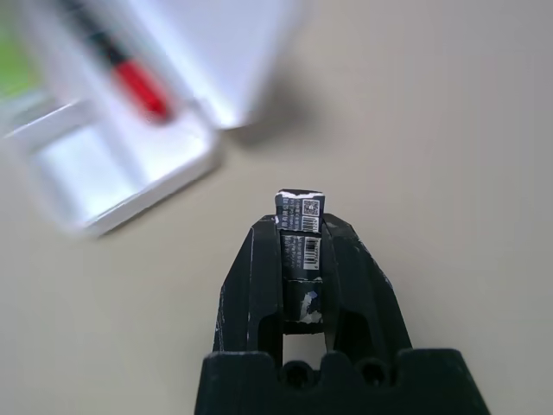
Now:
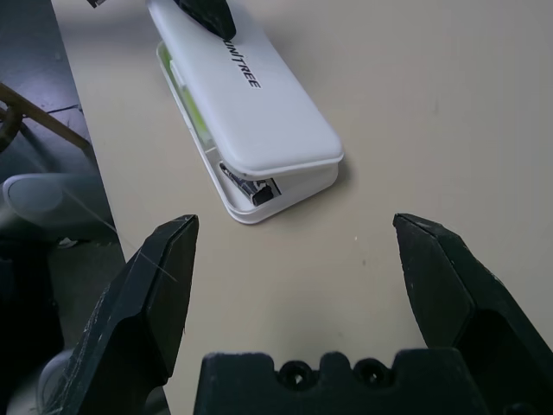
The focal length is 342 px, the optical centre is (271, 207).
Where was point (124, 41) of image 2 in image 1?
out of view
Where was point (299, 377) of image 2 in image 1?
on the gripper
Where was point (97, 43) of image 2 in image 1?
out of view
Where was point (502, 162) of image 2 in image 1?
[397, 140]
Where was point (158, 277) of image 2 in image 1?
on the gripper
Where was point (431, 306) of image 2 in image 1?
on the gripper
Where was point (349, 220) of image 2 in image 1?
[229, 219]
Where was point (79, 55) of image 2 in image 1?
out of view
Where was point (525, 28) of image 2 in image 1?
out of view
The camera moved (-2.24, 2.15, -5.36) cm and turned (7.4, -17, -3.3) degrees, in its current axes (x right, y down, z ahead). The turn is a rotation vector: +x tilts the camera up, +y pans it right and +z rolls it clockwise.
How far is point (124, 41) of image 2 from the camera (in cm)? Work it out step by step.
Match in image 1: out of view, so can't triangulate
Depth: about 33.2 cm
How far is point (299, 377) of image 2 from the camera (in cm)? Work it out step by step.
Match in image 1: it moves with the camera, so can't triangulate
Depth: about 6.2 cm
